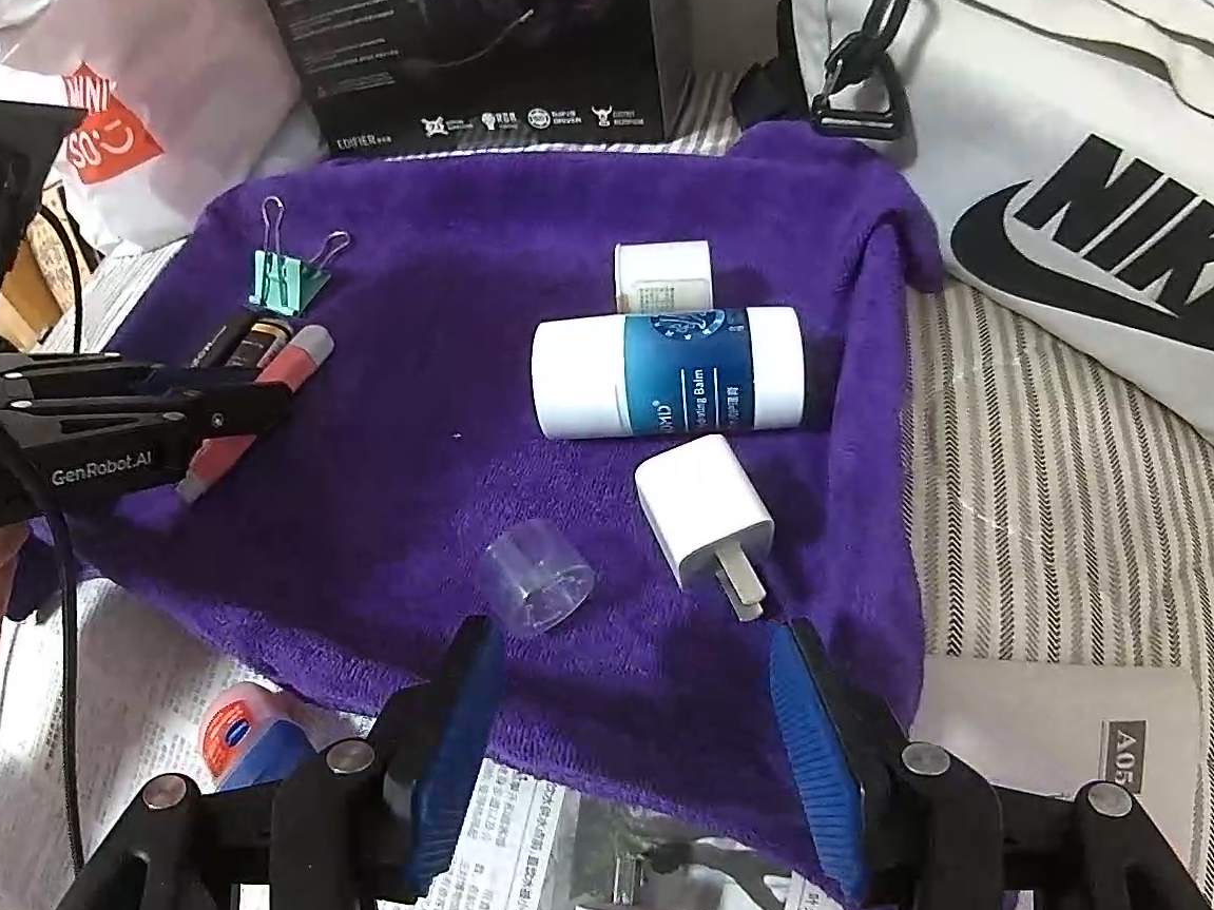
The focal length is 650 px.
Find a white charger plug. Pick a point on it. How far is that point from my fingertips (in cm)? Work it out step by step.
Where the fingertips would meet: at (643, 642), depth ≈ 12.9 cm
White charger plug: at (704, 508), depth ≈ 15.5 cm
Ahead = object depth − fingertip depth = 15.5 − 12.9 = 2.6 cm
Right of the fingertips ≈ 1.5 cm
Down from the fingertips ≈ -2.6 cm
Total distance = √(ahead² + right² + down²) = √(2.6² + 1.5² + (-2.6)²) = 4.0 cm
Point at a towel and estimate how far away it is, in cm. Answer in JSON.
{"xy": [328, 561], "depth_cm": 19.0}
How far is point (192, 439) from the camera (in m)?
0.147
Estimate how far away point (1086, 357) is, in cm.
20.2
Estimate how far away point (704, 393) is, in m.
0.173
